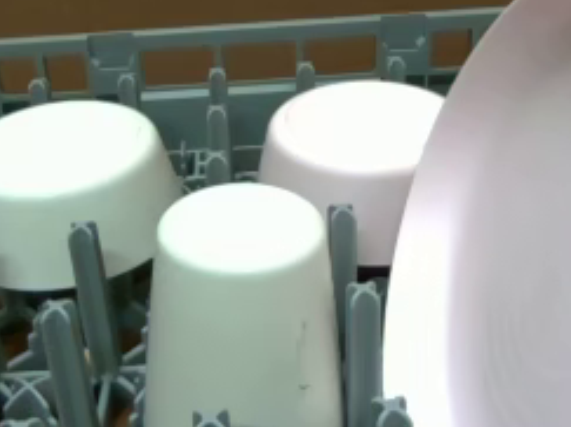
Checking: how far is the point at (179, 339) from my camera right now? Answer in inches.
I'd say 9.8 inches.
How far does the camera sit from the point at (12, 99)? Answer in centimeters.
I'd estimate 48.6 centimeters.
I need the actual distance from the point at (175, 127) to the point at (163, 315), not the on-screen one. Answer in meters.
It comes to 0.259 meters.
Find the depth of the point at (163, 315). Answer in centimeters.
I'd say 25.3 centimeters.
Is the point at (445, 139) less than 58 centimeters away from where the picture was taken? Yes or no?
yes
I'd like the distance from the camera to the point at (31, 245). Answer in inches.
About 13.0 inches.
